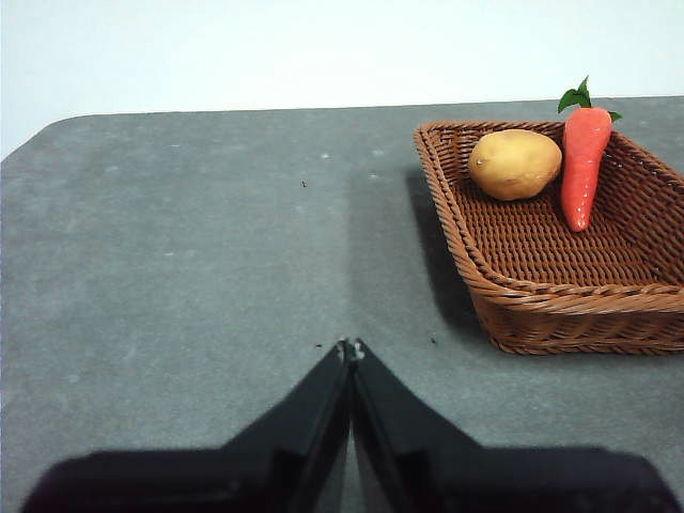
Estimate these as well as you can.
The spot at (164, 166) is farther from the camera than the basket at (502, 306) by 0.282 meters.
In the depth comparison of the spot at (494, 106) and the spot at (96, 267), the closer one is the spot at (96, 267).
Along the viewing axis, the spot at (609, 159) lies beyond the spot at (296, 340) by 0.134 meters.
The distance from the camera to the spot at (527, 392) is 0.276 meters.
